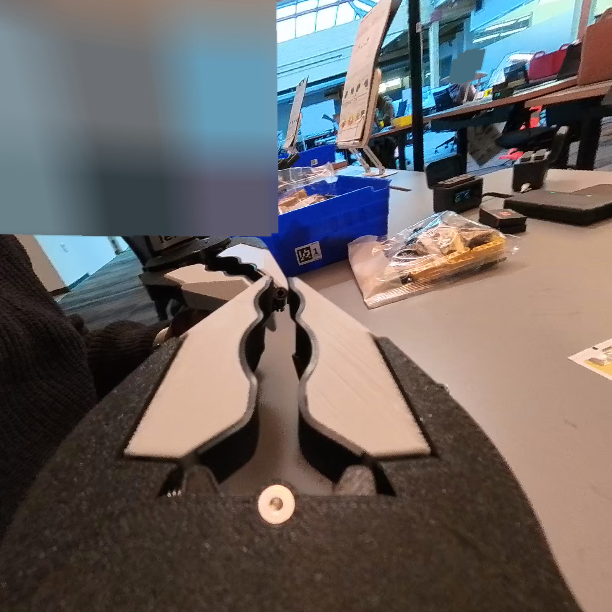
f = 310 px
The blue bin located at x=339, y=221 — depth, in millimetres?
477 mm
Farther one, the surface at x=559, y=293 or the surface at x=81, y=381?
the surface at x=559, y=293
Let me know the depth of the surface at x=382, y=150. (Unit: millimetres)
4348 mm
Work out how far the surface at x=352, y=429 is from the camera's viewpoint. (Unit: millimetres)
69 mm
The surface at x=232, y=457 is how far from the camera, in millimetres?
68 mm
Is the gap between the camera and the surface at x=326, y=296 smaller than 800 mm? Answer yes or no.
yes
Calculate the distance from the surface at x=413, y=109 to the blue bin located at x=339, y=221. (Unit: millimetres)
1358 mm
